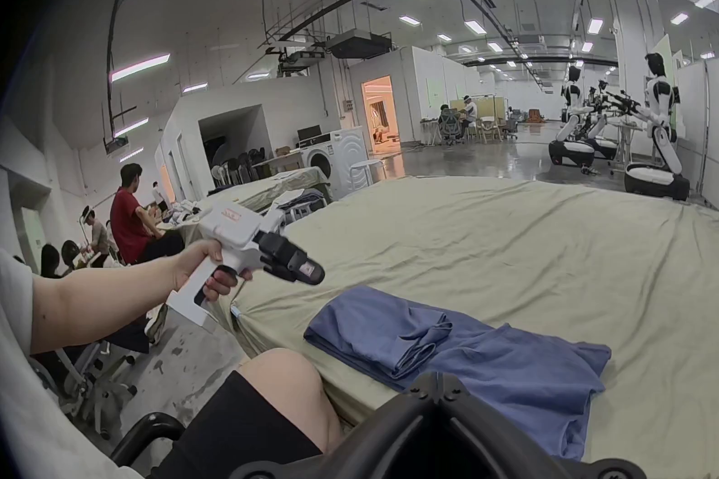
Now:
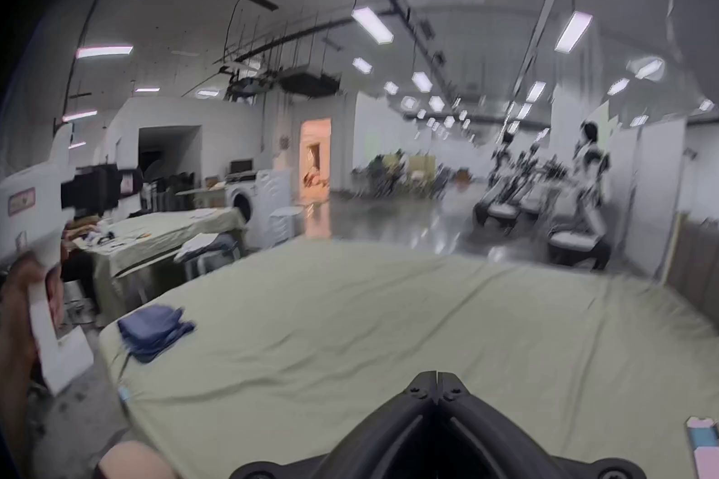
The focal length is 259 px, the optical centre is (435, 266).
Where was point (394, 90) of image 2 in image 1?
[448, 40]
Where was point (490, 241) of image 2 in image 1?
[568, 179]
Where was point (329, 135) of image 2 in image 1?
[391, 92]
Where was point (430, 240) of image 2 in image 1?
[508, 179]
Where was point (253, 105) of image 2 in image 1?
[308, 76]
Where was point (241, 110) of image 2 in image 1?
[297, 83]
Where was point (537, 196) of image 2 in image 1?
[611, 133]
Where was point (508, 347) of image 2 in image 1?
[573, 252]
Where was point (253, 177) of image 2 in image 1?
[326, 137]
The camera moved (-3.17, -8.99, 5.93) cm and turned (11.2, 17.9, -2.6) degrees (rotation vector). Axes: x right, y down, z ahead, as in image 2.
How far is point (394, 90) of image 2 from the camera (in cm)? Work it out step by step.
In image 1: (448, 40)
Lens distortion: too large to triangulate
Depth ≈ 706.7 cm
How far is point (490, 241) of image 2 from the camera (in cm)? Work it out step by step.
In image 1: (568, 179)
Lens distortion: too large to triangulate
Depth ≈ 339.5 cm
